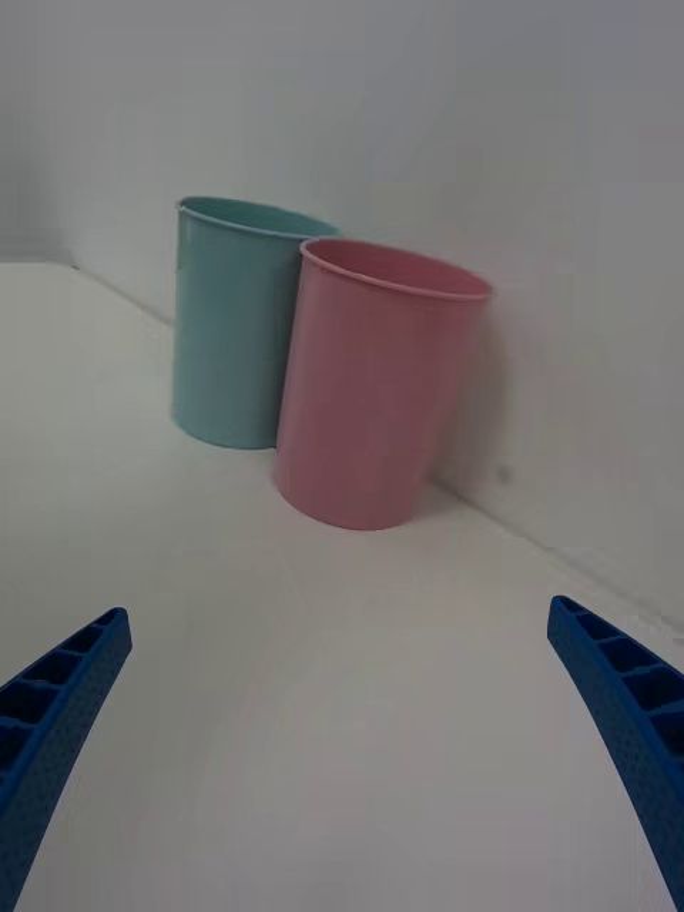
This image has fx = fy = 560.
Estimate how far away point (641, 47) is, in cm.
39.1
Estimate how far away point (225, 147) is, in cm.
68.3
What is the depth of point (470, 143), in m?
0.49
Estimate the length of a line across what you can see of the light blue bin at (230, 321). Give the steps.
Physical size ≈ 26.3 cm
Edges: (193, 436), (262, 205)
Size in the image = √((262 − 193)² + (436 − 205)²) = 241 px
